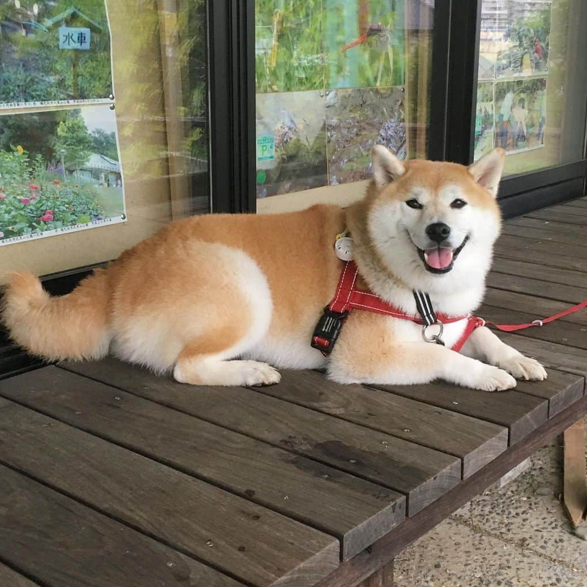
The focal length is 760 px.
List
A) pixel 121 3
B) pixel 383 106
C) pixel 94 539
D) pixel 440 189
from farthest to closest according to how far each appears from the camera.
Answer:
pixel 383 106 > pixel 121 3 > pixel 440 189 > pixel 94 539

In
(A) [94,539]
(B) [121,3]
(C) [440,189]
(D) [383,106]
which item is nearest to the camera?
(A) [94,539]

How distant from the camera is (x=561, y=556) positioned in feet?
8.73

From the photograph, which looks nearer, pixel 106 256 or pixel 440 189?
pixel 440 189

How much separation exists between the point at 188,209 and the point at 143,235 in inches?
9.3

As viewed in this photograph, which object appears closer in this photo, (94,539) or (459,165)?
(94,539)

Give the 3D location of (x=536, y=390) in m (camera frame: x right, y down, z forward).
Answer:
(0.72, 0.29, 2.26)

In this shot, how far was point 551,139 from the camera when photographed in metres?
5.55

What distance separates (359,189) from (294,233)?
1772 millimetres

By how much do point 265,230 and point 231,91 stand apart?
2.96ft

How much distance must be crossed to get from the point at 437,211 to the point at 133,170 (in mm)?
1329

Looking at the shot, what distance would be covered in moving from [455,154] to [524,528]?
7.60ft

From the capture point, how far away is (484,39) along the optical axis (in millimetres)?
4472

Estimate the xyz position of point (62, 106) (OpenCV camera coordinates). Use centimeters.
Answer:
(-81, -66, 268)

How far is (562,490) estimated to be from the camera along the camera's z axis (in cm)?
308

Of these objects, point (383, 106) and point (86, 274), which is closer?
point (86, 274)

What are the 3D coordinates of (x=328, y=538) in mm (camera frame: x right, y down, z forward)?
(70, 498, 1551)

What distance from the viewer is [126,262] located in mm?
2432

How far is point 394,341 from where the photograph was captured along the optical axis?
2.30 meters

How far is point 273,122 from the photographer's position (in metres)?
3.56

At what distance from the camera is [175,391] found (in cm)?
229

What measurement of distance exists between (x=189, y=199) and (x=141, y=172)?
0.24 m

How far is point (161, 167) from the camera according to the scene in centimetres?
307
